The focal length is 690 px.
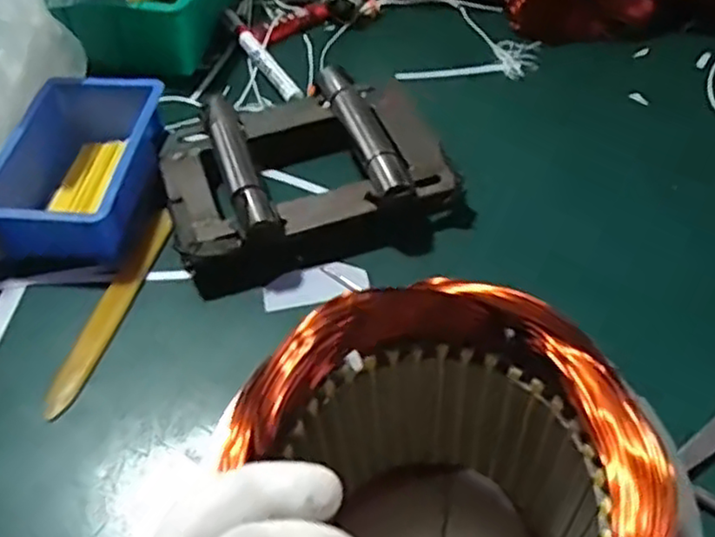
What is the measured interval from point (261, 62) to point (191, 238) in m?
0.224

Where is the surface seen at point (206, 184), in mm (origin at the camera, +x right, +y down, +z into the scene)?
(-110, -61, 500)

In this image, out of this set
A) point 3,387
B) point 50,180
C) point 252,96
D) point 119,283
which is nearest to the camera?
point 3,387

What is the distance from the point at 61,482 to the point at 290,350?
0.261 meters

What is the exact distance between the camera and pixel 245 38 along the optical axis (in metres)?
0.630

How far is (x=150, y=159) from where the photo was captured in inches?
20.46

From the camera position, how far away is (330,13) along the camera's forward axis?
664mm

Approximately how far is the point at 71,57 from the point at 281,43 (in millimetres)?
193

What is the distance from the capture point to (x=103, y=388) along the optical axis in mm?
437

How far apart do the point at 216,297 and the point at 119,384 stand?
3.25 inches

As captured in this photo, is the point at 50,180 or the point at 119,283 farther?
the point at 50,180

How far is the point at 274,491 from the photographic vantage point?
0.191 metres

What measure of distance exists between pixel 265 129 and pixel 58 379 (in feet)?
0.764

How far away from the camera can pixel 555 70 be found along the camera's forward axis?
2.003 ft

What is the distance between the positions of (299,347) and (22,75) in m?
0.380

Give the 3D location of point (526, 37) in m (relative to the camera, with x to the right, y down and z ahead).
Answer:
(0.157, -0.214, 0.638)

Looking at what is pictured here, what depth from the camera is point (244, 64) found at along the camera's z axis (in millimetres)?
631

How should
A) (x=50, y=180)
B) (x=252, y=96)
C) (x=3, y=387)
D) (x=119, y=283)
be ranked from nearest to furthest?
1. (x=3, y=387)
2. (x=119, y=283)
3. (x=50, y=180)
4. (x=252, y=96)

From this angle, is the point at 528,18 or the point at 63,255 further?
the point at 528,18

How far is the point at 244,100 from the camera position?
59.7cm

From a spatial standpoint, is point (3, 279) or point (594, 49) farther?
point (594, 49)

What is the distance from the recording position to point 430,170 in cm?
49.7

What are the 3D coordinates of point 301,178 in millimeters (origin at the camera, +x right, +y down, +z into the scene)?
(-45, -72, 550)
